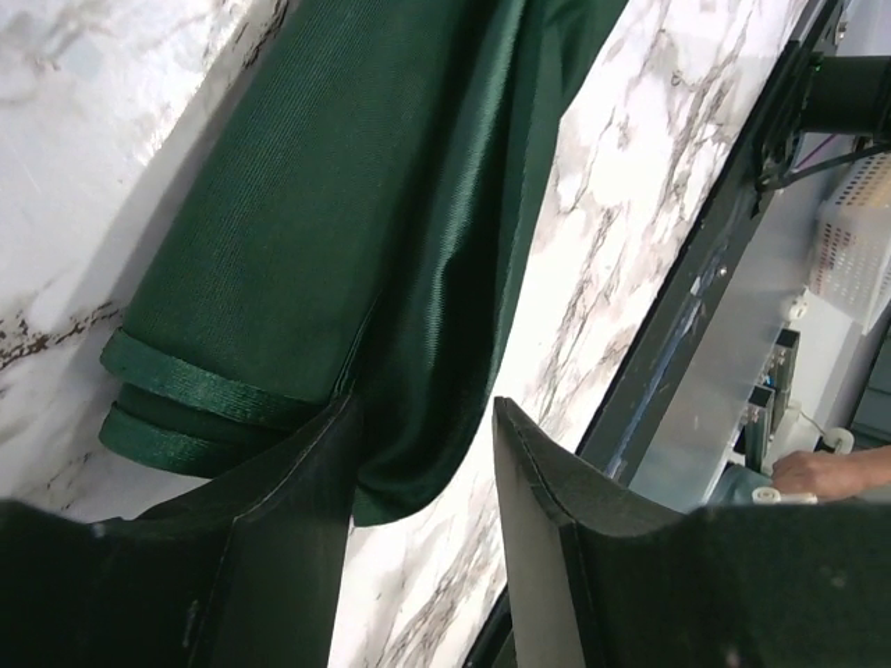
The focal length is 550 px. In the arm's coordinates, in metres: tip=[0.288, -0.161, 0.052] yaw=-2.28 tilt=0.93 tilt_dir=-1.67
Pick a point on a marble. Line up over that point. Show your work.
Marble: pixel (119, 89)
Going straight down, the gripper lands at: (420, 406)
Error right in the picture: about -0.050 m
Error up in the picture: about 0.080 m
Picture right, in the arm's axes = (cos(yaw), sin(yaw)) = (cos(-2.28), sin(-2.28)) = (-0.651, -0.759)
Picture up, in the arm's axes = (-sin(yaw), cos(yaw)) = (0.759, -0.651)
Move = error right * picture right + error up * picture up = -0.050 * (-0.651, -0.759) + 0.080 * (0.759, -0.651) = (0.093, -0.014) m
Target = tip + move = (0.288, -0.161) + (0.093, -0.014) = (0.381, -0.175) m
Length of the move = sqrt(0.093^2 + (-0.014)^2) = 0.094 m
Lined up to begin with (within 0.02 m)? 0.094 >= 0.02, so no
